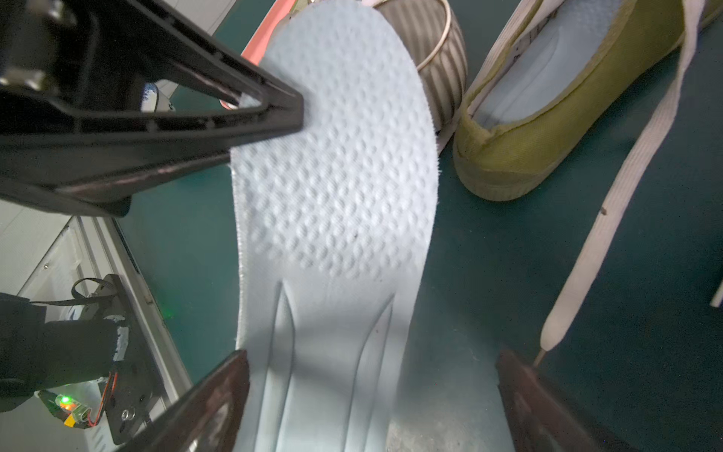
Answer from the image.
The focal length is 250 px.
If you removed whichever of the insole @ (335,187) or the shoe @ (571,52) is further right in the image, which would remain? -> the insole
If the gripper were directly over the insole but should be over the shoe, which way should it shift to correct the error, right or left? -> right
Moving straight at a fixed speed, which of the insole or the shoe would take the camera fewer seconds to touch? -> the insole
